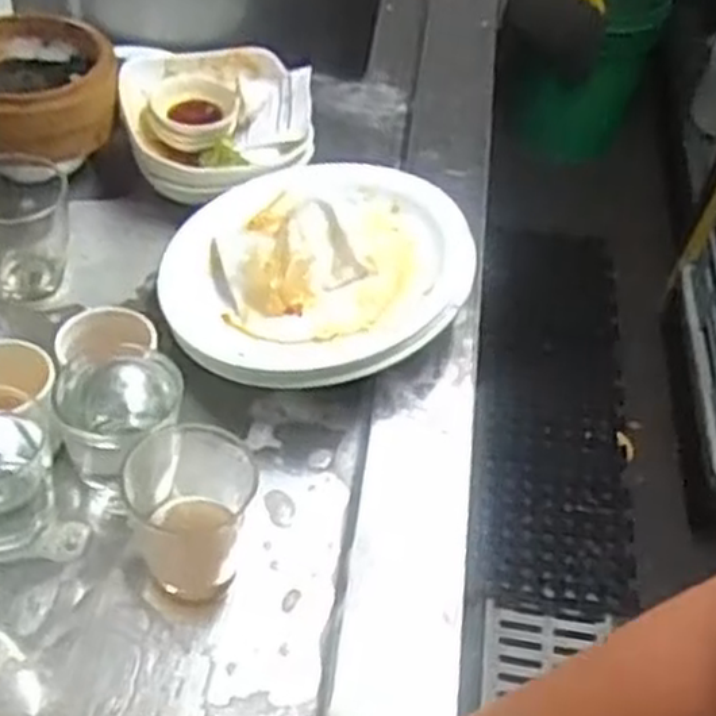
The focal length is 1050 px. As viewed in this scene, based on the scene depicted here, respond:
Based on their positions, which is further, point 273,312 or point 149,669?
point 273,312

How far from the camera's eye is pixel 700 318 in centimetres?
192.9

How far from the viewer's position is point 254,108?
92.2 cm

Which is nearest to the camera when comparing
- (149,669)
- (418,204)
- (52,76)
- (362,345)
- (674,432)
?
(149,669)

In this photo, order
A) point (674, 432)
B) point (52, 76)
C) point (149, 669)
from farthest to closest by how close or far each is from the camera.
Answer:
point (674, 432) > point (52, 76) > point (149, 669)

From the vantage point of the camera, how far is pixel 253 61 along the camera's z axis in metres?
0.95

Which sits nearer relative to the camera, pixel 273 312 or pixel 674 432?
pixel 273 312

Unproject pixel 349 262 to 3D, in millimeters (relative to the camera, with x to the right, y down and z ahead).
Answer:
(-7, -70, 774)

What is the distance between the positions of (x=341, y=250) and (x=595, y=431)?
1240 millimetres

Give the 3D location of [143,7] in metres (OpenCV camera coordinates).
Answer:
(-0.343, -0.560, 1.691)

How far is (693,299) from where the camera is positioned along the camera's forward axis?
6.485 feet

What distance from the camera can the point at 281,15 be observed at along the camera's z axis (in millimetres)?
1680

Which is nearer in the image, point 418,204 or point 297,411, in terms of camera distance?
point 297,411

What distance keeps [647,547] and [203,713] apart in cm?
130.4

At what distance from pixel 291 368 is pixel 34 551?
8.12 inches

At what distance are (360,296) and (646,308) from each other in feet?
4.51

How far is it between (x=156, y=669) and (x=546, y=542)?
121.3 centimetres

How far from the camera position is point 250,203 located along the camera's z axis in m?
0.86

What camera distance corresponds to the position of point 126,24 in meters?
1.73

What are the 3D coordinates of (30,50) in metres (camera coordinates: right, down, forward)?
(-0.287, -0.268, 0.921)

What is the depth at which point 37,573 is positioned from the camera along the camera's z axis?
2.148 ft

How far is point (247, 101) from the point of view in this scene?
92.2cm

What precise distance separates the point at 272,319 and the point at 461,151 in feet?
1.03
